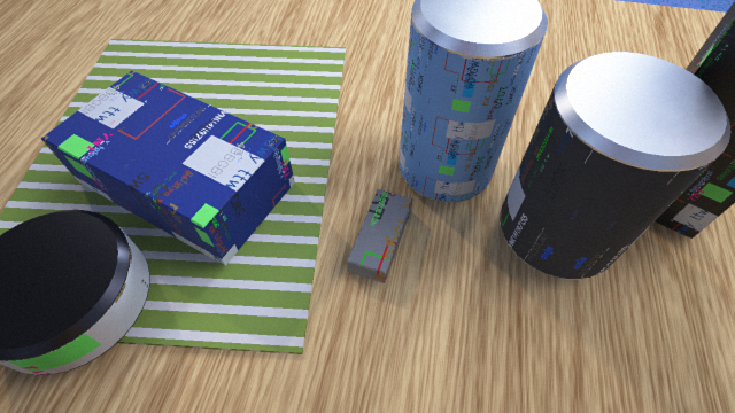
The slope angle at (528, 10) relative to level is 0°.
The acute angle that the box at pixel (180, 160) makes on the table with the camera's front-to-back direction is 60°.
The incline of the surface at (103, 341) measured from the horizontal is 90°.
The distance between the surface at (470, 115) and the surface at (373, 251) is 0.09 m.
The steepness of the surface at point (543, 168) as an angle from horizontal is 90°.
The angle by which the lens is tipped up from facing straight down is 34°.
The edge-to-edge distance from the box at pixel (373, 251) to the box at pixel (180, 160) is 0.06 m.
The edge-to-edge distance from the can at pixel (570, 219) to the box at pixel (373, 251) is 0.06 m.
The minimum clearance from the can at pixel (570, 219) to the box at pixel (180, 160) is 0.14 m.
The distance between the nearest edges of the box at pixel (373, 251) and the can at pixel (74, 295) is 0.11 m.
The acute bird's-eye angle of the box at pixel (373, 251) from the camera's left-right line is 71°.
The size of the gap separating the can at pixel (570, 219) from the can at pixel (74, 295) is 0.21 m.
